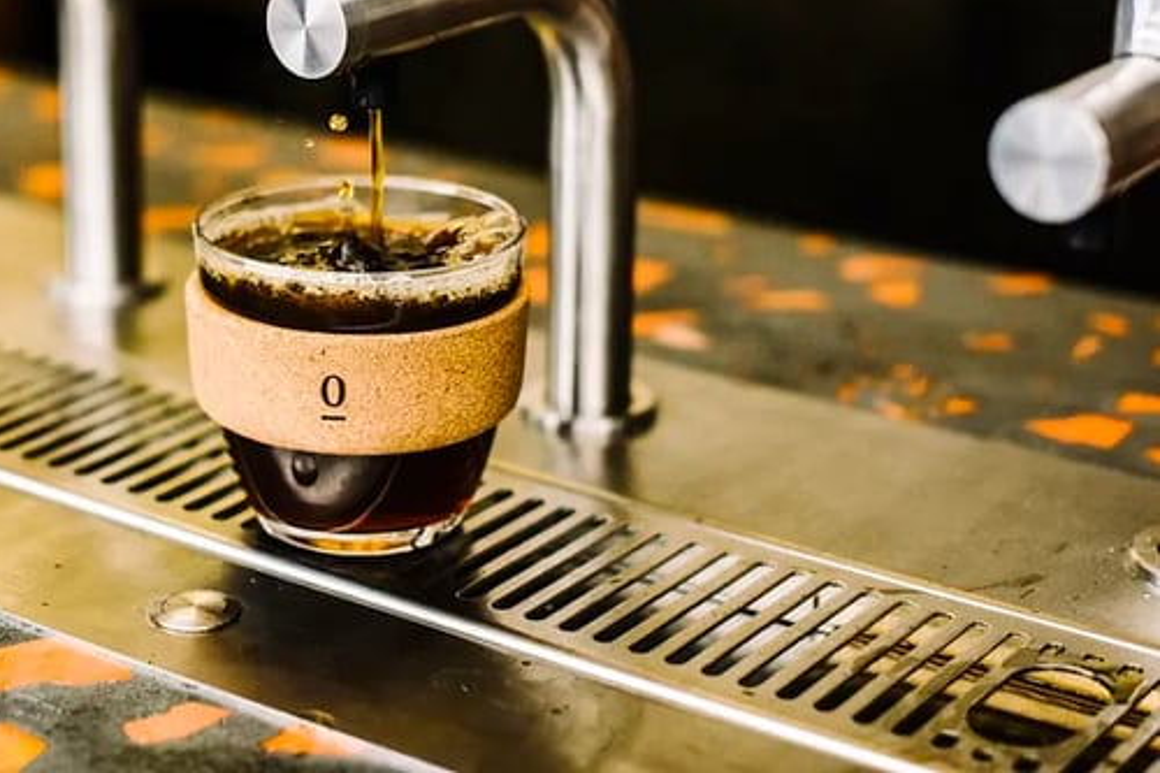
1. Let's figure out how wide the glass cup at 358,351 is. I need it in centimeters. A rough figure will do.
9 cm.
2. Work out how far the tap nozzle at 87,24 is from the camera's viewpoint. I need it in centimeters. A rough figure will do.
116 cm.
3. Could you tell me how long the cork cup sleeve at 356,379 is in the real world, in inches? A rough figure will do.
3 in.
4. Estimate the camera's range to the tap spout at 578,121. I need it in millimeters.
1036 mm.
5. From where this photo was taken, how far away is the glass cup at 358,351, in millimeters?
930 mm.
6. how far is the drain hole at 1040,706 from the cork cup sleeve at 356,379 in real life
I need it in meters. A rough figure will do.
0.19 m.
